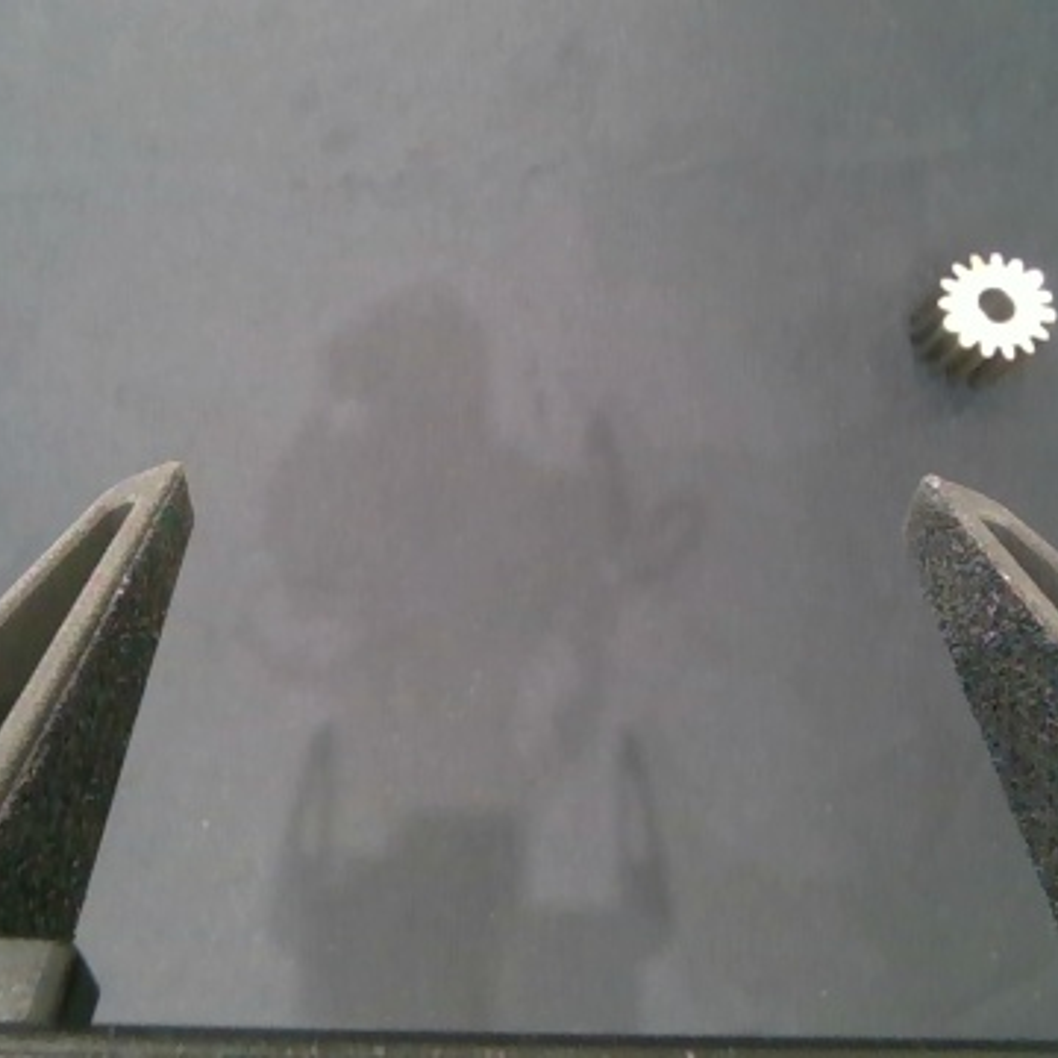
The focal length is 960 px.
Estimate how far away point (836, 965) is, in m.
0.312
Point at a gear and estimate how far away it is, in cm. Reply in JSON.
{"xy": [983, 321], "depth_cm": 34.2}
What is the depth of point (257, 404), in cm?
35.3
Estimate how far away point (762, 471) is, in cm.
35.2
